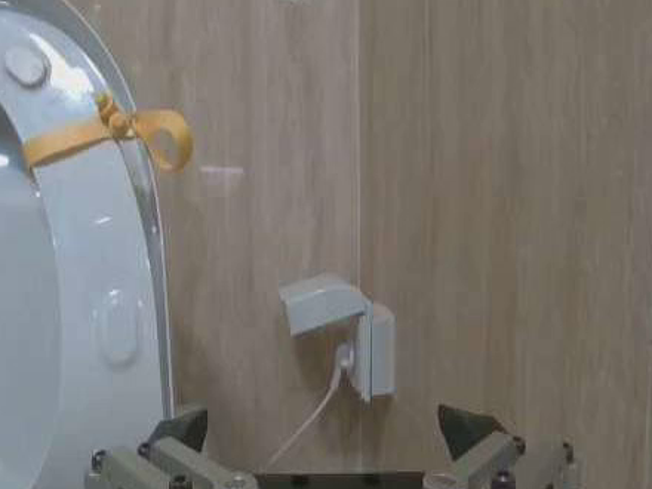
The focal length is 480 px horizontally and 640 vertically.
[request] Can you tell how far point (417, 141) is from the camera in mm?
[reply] 706 millimetres
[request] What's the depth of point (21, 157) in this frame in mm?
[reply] 459 millimetres
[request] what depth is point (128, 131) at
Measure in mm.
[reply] 437 millimetres
